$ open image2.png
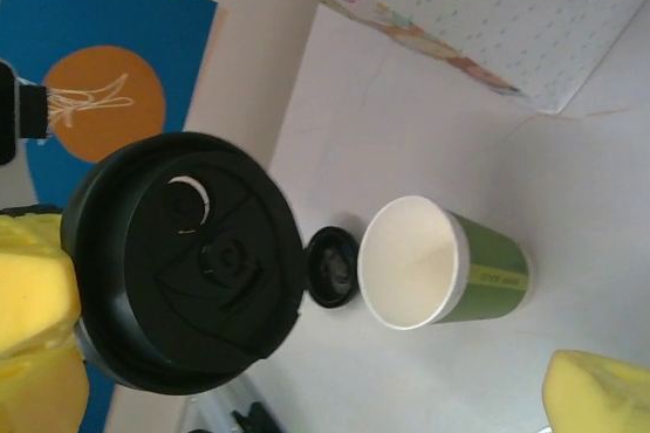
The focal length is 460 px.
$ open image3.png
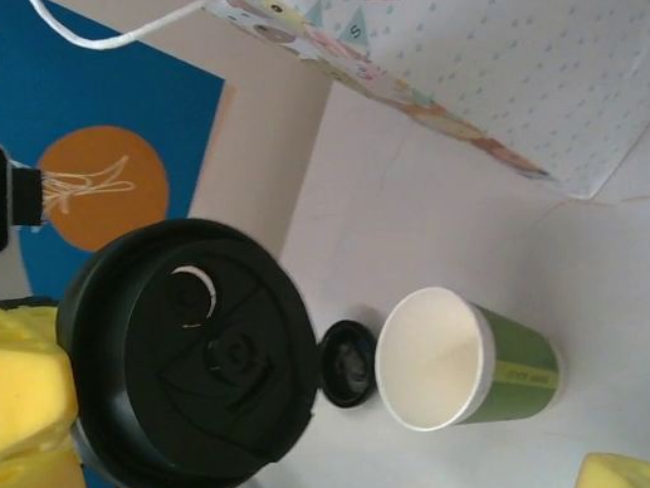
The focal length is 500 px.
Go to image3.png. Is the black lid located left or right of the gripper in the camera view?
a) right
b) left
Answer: b) left
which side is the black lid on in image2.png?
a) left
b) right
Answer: a) left
